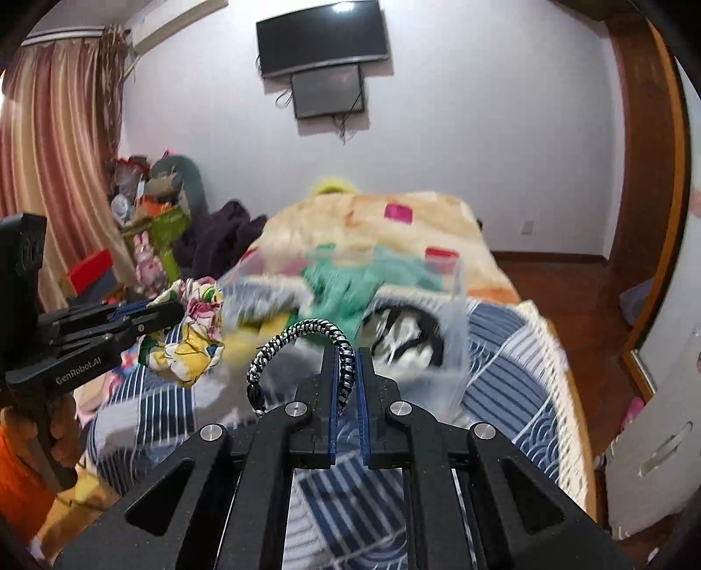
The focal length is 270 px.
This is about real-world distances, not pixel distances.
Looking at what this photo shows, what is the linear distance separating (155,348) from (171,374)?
24mm

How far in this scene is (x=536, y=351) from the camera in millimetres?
224

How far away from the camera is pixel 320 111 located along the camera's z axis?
122.7 cm

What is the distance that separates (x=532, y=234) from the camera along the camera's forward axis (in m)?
1.47

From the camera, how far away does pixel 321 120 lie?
132.0 cm

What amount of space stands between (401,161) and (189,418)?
5.068 feet

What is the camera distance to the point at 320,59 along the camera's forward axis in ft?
3.47

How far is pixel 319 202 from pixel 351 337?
74.2 cm

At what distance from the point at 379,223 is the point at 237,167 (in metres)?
1.27

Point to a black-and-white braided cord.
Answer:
(302,347)

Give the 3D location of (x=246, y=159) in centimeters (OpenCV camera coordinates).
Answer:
(-60.2, -83.6, 149.0)

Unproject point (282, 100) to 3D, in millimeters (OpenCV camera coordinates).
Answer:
(-347, -1119, 1267)

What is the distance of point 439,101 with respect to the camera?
3.801ft

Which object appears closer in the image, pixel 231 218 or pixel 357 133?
pixel 231 218

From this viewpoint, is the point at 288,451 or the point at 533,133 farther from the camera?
the point at 533,133

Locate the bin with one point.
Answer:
[456,307]

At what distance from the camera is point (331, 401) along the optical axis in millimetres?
85

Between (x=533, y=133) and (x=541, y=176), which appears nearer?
(x=533, y=133)

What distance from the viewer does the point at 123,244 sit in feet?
4.47

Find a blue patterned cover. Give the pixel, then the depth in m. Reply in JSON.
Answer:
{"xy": [517, 360], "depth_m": 0.214}
